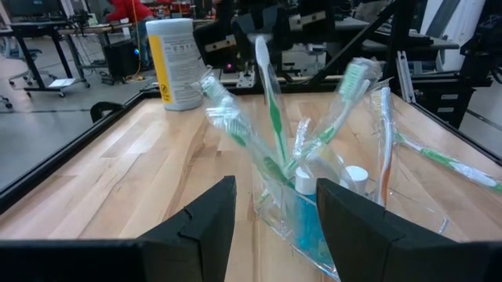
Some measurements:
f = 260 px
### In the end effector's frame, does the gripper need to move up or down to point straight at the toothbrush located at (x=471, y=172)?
down

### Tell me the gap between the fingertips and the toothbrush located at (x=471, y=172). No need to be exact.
397 millimeters

